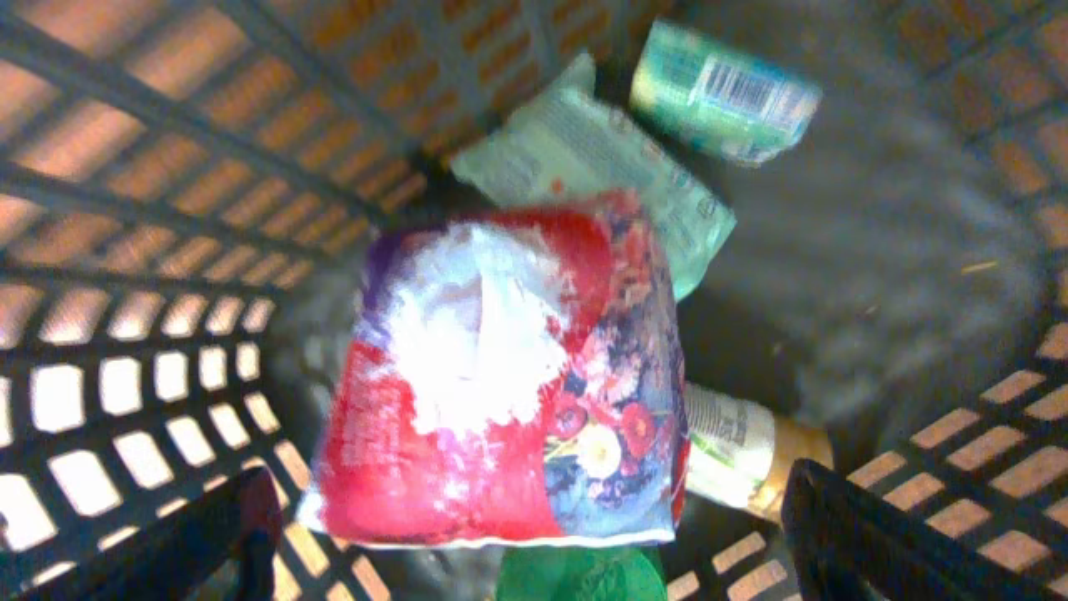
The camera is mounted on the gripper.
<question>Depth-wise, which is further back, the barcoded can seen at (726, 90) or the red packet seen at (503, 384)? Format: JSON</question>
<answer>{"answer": "barcoded can"}</answer>
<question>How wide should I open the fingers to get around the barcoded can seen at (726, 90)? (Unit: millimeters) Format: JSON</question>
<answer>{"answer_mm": 45}</answer>
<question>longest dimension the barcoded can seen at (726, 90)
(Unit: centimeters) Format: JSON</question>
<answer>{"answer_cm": 7.5}</answer>
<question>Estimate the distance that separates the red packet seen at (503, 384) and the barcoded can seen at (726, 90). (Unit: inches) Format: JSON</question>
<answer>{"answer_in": 6.1}</answer>
